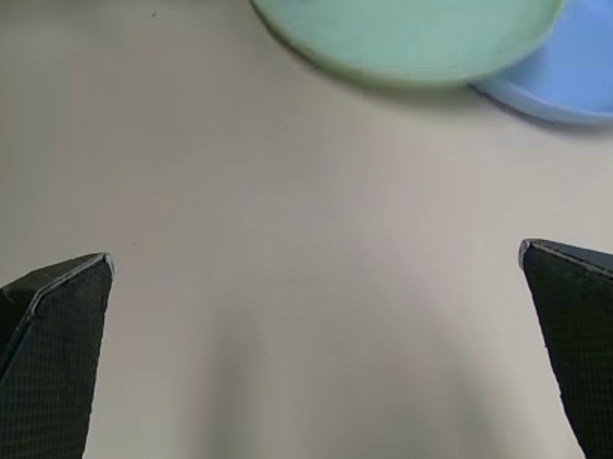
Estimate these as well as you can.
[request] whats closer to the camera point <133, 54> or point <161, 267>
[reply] Point <161, 267>, it seems.
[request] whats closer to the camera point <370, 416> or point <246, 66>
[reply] Point <370, 416>, it seems.
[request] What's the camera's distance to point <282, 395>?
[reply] Roughly 20.4 centimetres.
